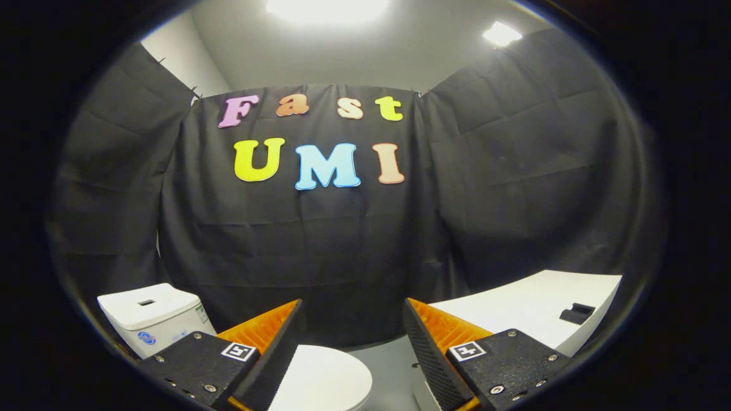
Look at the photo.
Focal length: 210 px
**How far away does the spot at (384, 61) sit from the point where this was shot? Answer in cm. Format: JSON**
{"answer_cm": 151.2}

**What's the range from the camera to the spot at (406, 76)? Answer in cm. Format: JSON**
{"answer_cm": 161.2}

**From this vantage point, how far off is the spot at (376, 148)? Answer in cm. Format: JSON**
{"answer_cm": 120.8}

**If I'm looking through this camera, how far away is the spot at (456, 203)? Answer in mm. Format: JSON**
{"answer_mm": 1072}

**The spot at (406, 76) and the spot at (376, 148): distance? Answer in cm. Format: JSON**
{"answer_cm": 116.1}

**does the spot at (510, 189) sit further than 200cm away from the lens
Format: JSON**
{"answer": false}

